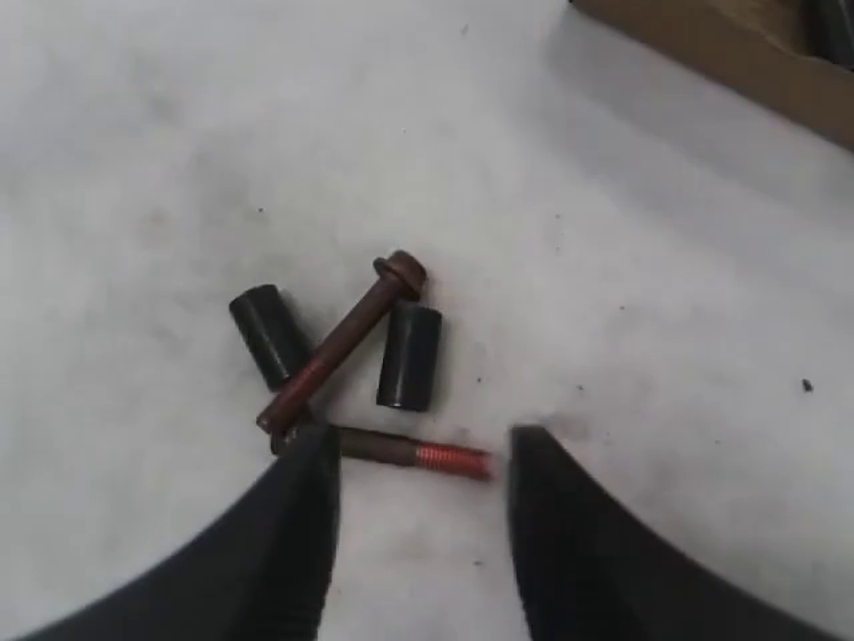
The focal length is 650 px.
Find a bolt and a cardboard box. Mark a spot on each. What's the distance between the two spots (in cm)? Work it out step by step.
Bolt: at (402, 279), depth ≈ 22.4 cm
Cardboard box: at (745, 43), depth ≈ 21.8 cm
Difference across the image ≈ 13.7 cm
Depth difference = 22.4 - 21.8 = 0.6 cm
Total distance = √(difference across the image² + depth difference²) = √(13.7² + 0.6²) = 13.7 cm
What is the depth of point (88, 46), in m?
0.278
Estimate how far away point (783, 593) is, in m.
0.201
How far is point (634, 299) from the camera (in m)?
0.227
